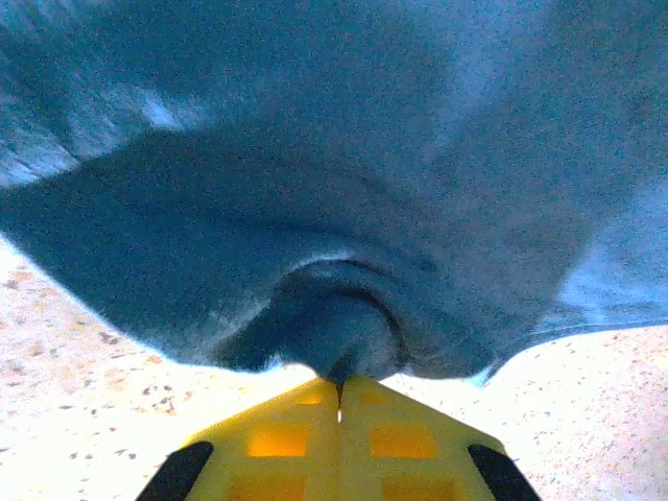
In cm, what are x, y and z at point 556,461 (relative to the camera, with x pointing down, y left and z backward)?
(10.9, -11.5, -20.6)

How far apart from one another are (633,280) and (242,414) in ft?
0.44

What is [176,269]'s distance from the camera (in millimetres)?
85

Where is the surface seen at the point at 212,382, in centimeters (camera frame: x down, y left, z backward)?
(3.4, 3.1, -10.4)

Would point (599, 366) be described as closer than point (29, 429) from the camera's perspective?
No

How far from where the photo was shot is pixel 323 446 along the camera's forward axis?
2.46 inches

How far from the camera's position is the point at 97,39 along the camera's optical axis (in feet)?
0.21

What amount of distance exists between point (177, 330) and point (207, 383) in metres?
0.02

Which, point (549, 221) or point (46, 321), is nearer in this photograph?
point (46, 321)

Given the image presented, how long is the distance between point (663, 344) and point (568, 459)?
76 millimetres

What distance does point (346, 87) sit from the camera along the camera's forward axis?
83 mm

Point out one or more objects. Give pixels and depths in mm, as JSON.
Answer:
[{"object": "blue shirt", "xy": [334, 209], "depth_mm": 94}]

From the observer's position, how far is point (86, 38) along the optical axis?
0.214ft

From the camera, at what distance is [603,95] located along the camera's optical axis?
106 millimetres

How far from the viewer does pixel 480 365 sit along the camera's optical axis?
0.14m

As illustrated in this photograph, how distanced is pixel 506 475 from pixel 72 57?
92 mm

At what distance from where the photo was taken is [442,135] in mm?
96

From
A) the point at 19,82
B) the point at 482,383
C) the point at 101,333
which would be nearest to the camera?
the point at 19,82
